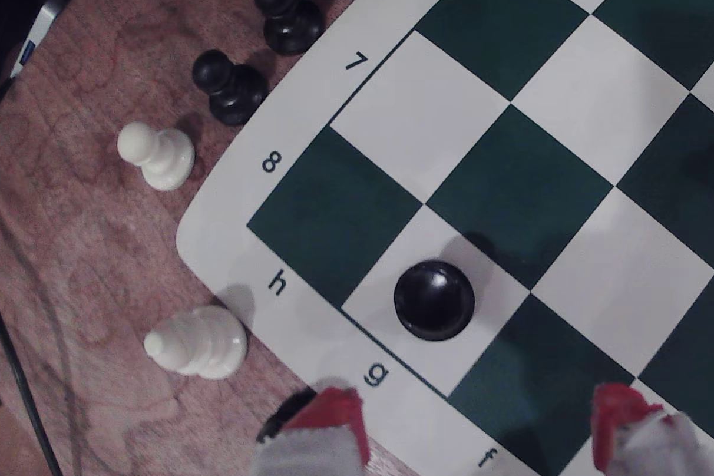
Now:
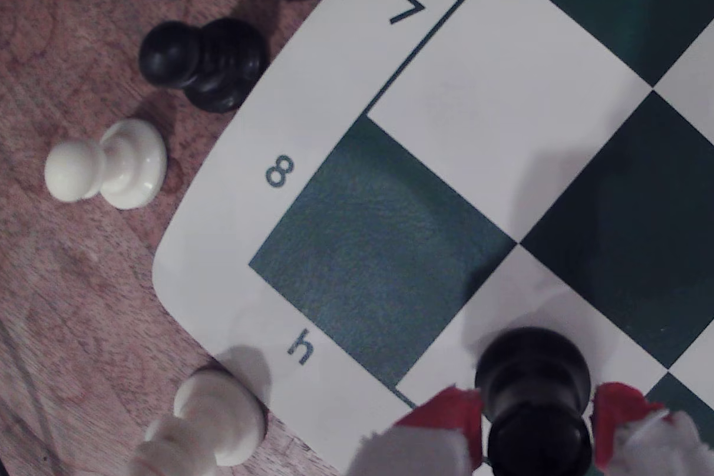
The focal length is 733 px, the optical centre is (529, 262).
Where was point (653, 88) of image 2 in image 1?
[510, 102]
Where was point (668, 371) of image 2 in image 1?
[530, 292]
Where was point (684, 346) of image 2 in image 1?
[540, 273]
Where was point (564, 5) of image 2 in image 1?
[455, 56]
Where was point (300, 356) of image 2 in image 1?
[276, 289]
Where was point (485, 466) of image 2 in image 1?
[403, 364]
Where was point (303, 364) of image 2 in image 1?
[278, 295]
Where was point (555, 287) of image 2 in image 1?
[449, 233]
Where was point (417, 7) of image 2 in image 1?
[363, 59]
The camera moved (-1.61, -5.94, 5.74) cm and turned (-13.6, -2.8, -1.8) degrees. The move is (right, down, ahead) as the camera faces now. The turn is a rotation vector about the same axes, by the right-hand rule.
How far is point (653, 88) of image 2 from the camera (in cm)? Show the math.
Same point in image 1: (510, 102)
Lens distortion: too large to triangulate
Depth ≈ 13.0 cm
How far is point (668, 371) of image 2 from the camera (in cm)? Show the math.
Same point in image 1: (530, 292)
Lens distortion: small
Corrected for the turn = (530, 292) rotated by (13.6, 2.8, 1.8) degrees = (568, 117)
Shift in y = 117 − 371 = -254 px
Pixels from centre = 117 − 262 = -145 px
Depth = (focal length × move down − pixels from centre × move ahead) / shift = (733 × (-5.94) − (-145) × 5.74) / (-254) = (-4354.02 − (-832.3)) / (-254) = -3521.72 / (-254) = 13.9 cm
